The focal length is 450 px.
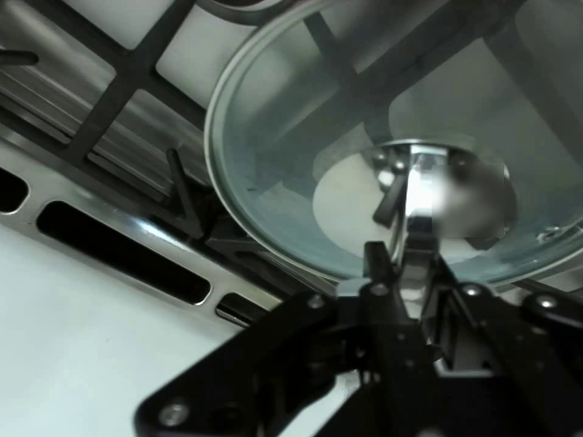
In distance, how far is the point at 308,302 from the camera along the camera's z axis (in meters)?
0.12

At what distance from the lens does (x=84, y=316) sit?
0.37m

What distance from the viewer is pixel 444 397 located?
7.6 cm

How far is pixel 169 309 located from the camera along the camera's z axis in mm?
400

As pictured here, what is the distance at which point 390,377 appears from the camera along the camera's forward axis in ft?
0.27

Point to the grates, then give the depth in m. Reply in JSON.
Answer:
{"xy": [135, 67], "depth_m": 0.250}

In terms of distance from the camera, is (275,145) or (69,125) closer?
(275,145)

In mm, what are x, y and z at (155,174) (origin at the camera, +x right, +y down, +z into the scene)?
(-104, -34, 348)

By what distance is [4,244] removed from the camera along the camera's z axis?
1.114ft

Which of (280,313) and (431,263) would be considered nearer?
(280,313)

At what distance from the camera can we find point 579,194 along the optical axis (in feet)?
0.57

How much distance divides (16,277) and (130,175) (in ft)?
0.38

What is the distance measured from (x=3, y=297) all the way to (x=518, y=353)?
36.5 cm

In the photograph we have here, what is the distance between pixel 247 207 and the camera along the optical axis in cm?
20.0

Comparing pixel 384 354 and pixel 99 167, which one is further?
pixel 99 167

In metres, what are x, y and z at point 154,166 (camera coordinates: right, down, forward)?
(-0.104, -0.040, 0.347)

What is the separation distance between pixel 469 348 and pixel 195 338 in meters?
0.35

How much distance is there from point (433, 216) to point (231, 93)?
0.09 metres
